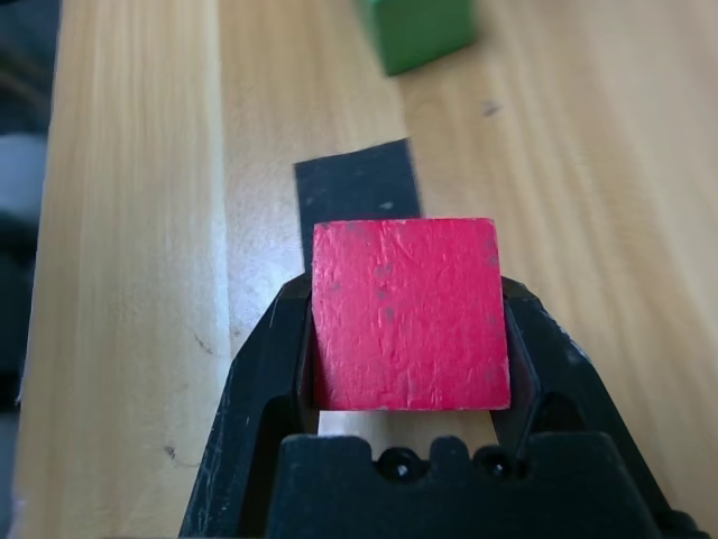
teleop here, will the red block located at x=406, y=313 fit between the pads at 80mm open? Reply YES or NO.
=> YES
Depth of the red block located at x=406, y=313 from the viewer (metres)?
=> Maybe 0.100m.
